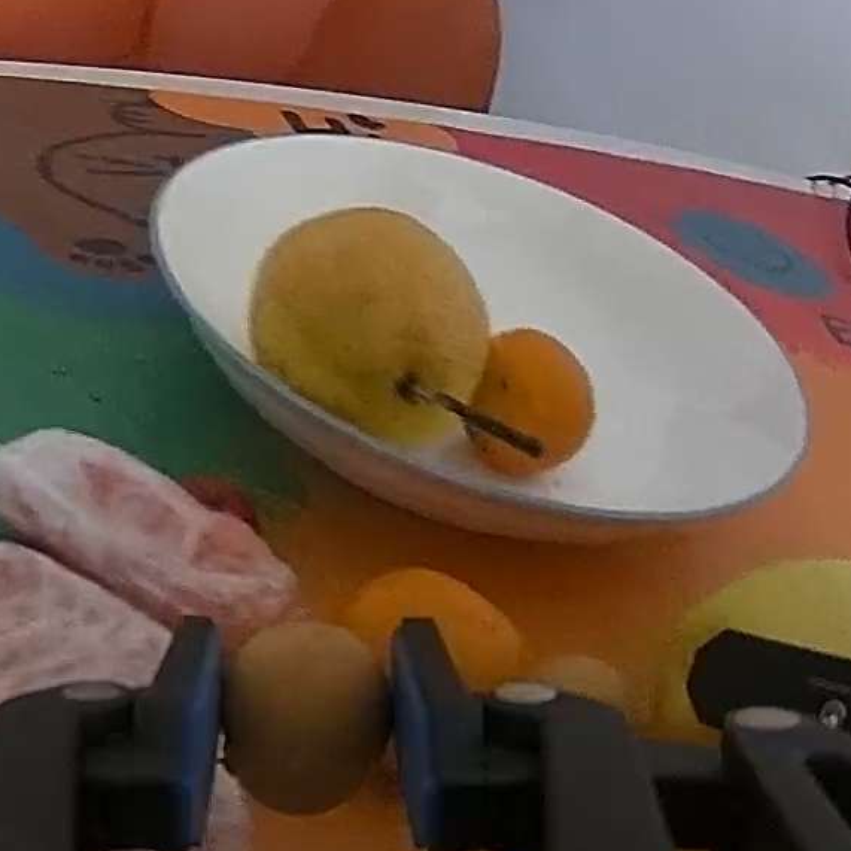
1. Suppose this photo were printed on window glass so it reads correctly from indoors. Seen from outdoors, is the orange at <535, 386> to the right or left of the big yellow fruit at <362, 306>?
left
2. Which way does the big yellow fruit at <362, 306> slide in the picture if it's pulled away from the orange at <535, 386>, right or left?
left
